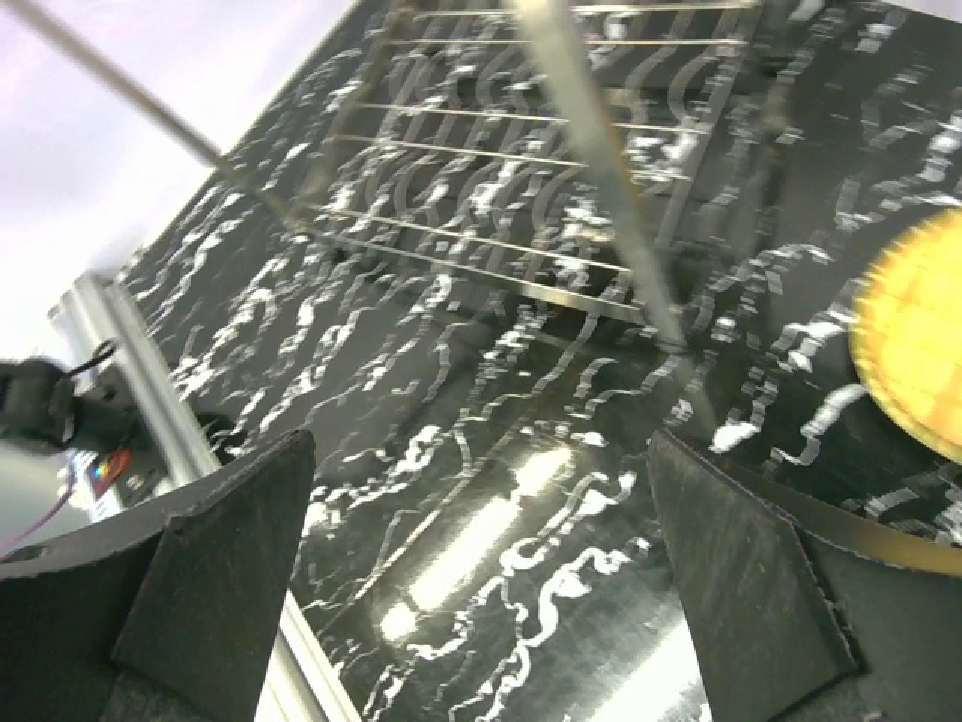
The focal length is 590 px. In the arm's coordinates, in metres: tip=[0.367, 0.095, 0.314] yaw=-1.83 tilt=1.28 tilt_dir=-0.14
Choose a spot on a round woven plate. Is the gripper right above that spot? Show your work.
Round woven plate: at (907, 331)
Spot straight below the gripper: (658, 546)
Offset right in the picture ≈ 0.173 m
Offset up in the picture ≈ 0.120 m
Picture right, in the arm's axes = (cos(yaw), sin(yaw)) = (cos(-1.83), sin(-1.83)) = (-0.256, -0.967)
Picture up, in the arm's axes = (-sin(yaw), cos(yaw)) = (0.967, -0.256)
Move = offset right × picture right + offset up × picture up = 0.173 × (-0.256, -0.967) + 0.120 × (0.967, -0.256) = (0.072, -0.198) m
New position = tip + move = (0.367, 0.095) + (0.072, -0.198) = (0.439, -0.103) m
Length of the move = √(0.072² + (-0.198)²) = 0.211 m
Lined up (within 0.02 m)? 0.211 ≥ 0.02, so no
